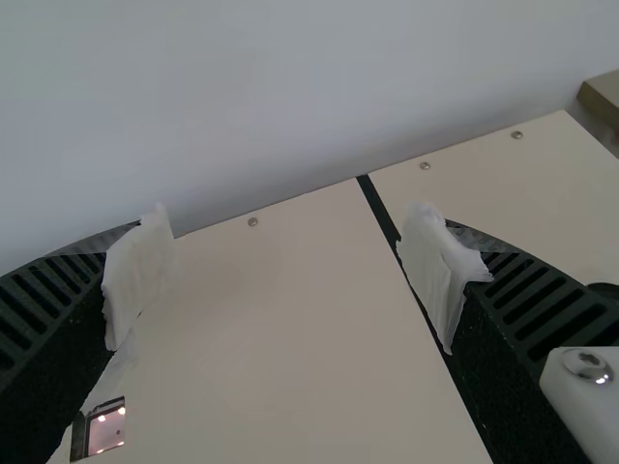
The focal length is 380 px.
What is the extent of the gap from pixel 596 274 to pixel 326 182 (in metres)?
0.37

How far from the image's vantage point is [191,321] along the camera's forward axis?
0.47 meters

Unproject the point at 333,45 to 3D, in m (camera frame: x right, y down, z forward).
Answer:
(0.027, -0.223, 0.453)

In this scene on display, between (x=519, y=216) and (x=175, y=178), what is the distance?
0.46 meters

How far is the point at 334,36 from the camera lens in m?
0.45

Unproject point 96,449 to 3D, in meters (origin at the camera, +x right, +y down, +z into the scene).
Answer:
(-0.231, 0.236, 0.405)

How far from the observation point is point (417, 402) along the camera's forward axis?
0.38 meters

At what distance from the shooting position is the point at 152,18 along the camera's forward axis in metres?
0.38

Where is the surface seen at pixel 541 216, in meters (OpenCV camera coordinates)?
(0.290, -0.020, 0.473)

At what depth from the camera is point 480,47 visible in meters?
0.51

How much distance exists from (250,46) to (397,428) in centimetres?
43.3

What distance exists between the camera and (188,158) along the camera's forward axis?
1.675ft

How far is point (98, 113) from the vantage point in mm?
434

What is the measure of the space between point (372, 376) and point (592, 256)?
0.29 metres

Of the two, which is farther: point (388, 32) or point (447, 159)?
point (447, 159)

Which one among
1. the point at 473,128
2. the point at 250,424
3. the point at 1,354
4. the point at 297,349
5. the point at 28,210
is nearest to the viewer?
the point at 1,354

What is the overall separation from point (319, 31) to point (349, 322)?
0.34 metres

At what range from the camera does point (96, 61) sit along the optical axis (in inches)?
15.47

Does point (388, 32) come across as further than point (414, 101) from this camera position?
No

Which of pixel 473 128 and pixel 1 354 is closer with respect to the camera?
pixel 1 354

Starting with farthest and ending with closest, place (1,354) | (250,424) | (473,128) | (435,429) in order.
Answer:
(473,128) → (250,424) → (435,429) → (1,354)

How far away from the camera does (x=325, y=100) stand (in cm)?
50.2

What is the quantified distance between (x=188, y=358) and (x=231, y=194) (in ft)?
0.81
